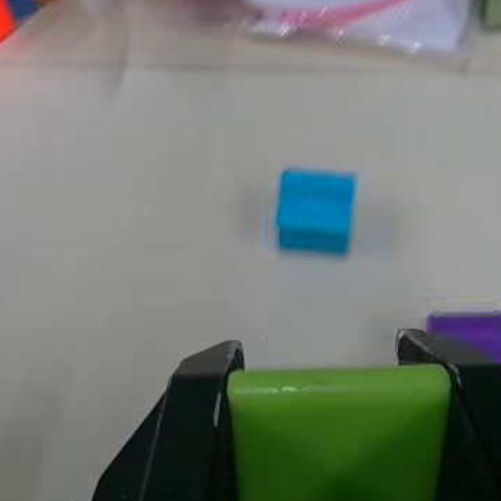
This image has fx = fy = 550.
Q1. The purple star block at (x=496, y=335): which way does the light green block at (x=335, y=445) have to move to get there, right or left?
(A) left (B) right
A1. B

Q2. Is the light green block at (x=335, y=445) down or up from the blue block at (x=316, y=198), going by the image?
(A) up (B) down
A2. B

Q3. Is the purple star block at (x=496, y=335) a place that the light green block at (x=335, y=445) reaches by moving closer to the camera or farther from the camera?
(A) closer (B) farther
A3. B

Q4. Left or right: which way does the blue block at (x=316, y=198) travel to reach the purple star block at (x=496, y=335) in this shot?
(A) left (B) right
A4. B

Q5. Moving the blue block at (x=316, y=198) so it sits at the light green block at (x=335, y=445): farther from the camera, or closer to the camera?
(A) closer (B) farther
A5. A

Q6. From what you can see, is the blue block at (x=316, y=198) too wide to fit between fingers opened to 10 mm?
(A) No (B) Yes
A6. B

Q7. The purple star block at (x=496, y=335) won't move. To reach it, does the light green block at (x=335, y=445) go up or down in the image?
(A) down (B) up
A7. B

